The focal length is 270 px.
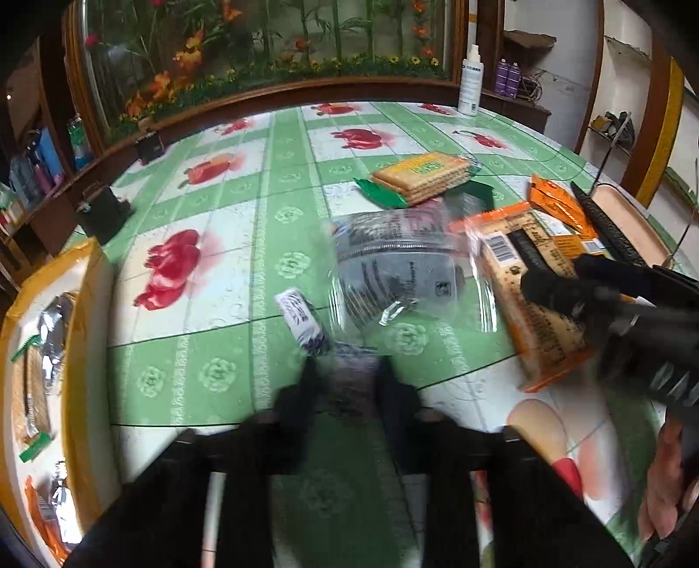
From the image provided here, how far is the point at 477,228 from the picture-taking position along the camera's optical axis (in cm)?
15.3

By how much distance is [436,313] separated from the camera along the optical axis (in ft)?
0.466

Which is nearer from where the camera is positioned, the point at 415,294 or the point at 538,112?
the point at 415,294

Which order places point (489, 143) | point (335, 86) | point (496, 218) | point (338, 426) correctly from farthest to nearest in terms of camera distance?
point (335, 86) → point (489, 143) → point (496, 218) → point (338, 426)

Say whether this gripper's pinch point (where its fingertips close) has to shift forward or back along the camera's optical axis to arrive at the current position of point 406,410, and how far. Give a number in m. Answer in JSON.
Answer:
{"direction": "back", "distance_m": 0.048}

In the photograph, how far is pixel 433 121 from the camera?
1.230ft

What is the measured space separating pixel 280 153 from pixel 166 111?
1.046 m

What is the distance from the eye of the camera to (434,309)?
0.140 meters

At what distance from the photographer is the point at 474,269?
0.495 ft

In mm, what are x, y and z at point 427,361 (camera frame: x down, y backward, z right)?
(34, -129, 41)

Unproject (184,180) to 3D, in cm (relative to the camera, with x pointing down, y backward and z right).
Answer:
(-14.7, -27.9, -21.1)

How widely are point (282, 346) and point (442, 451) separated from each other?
99 mm

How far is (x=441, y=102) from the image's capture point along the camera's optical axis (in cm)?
101.6

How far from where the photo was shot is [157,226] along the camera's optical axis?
0.219 meters

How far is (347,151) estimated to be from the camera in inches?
11.32

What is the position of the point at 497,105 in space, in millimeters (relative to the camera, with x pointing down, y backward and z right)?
(-932, -929, 742)

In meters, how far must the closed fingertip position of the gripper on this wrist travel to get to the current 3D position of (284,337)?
0.037

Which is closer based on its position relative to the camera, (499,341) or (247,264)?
(499,341)

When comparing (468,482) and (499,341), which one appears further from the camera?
(499,341)

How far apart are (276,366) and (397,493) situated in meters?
0.085

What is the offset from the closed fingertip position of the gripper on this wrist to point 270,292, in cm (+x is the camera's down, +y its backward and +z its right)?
(-3.6, -2.9, -4.7)

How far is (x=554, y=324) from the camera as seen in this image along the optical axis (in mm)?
110

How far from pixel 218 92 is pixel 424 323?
1.259 metres

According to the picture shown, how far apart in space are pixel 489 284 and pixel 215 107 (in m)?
1.196

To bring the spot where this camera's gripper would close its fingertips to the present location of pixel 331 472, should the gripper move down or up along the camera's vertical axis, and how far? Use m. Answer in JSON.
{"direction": "down", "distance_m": 0.042}

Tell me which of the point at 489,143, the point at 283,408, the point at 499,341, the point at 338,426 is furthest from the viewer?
the point at 489,143

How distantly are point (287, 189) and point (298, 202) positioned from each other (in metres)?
0.028
